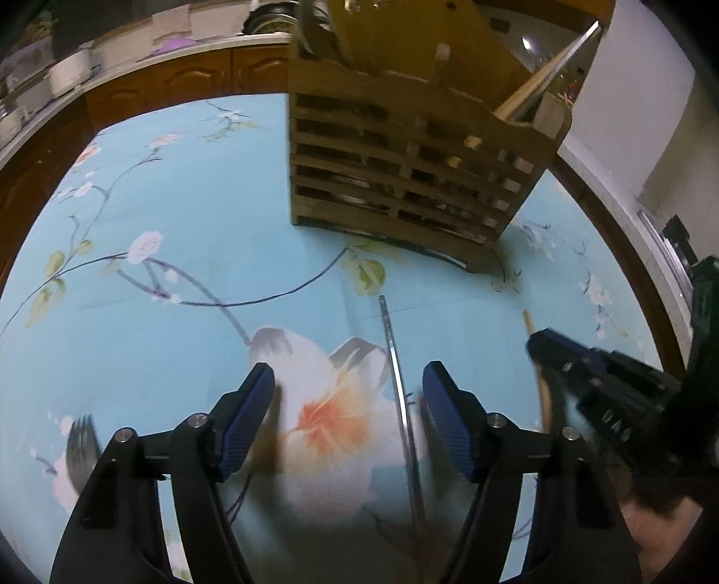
Which of these two is further from the camera: the point at (x=245, y=73), the wooden slatted utensil holder located at (x=413, y=148)?
the point at (x=245, y=73)
So how far is the point at (x=245, y=118) from the metal chopstick located at (x=397, y=382)?
approx. 13.5 inches
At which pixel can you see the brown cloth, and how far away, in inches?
There isn't a brown cloth in this view.
